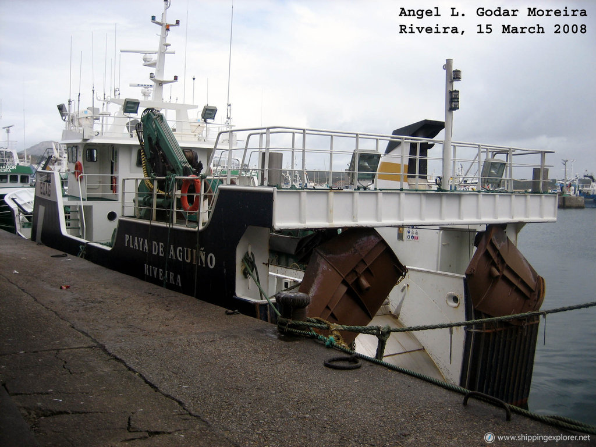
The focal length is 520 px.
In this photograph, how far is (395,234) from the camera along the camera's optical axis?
41.2ft

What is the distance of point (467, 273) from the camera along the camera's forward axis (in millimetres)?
7773

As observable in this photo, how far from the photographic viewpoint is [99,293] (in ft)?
25.4

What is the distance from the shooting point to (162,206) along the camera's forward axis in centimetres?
963

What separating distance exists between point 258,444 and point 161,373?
1.48m

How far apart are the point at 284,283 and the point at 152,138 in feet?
12.3

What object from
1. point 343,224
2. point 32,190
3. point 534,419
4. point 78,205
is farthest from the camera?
point 32,190

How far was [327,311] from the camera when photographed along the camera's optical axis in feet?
21.9

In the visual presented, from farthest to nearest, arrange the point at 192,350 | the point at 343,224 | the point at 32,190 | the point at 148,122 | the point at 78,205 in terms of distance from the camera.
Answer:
the point at 32,190, the point at 78,205, the point at 148,122, the point at 343,224, the point at 192,350

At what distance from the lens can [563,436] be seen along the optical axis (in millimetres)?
3428

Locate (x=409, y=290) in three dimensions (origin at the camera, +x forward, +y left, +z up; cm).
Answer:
(991, -213, -127)

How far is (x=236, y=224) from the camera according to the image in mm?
6605

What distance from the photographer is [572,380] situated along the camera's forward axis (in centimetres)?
1124

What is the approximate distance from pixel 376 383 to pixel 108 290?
507 cm

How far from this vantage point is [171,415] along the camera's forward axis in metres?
3.68

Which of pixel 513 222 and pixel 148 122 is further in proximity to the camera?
pixel 148 122

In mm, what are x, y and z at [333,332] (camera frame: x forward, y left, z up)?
(5531, -375, -1157)

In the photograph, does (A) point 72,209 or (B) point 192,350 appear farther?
(A) point 72,209

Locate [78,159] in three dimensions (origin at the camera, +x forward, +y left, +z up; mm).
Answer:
(13367, 5647, 1642)

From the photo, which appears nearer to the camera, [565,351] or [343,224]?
[343,224]

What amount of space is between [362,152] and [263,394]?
393 centimetres

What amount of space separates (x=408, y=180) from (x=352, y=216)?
3.86 m

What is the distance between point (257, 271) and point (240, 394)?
2.87 m
